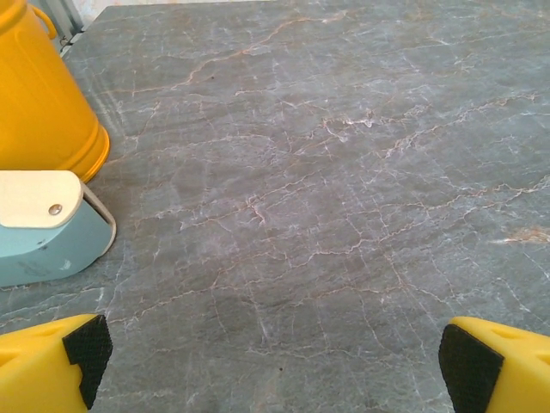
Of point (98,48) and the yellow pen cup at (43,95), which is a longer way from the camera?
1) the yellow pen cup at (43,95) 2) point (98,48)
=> 2) point (98,48)
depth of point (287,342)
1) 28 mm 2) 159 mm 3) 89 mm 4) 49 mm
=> 2) 159 mm
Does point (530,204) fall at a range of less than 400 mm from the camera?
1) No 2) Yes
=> 2) Yes
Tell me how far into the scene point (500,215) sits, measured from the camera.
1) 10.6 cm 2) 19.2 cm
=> 2) 19.2 cm
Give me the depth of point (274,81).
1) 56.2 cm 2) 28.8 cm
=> 2) 28.8 cm
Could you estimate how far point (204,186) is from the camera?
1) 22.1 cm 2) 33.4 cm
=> 1) 22.1 cm
